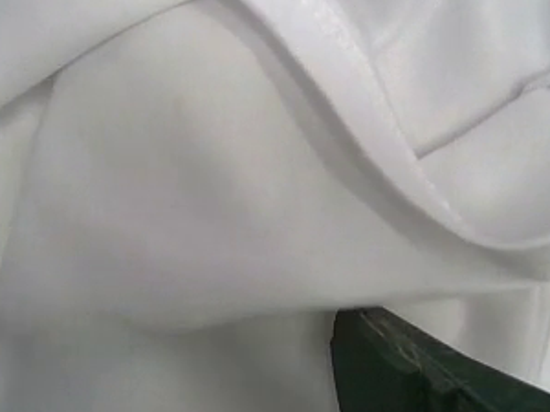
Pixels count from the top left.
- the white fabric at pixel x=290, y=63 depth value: 15 cm.
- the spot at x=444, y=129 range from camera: 16 cm.
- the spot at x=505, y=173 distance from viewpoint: 15 cm.
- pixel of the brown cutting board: Not visible.
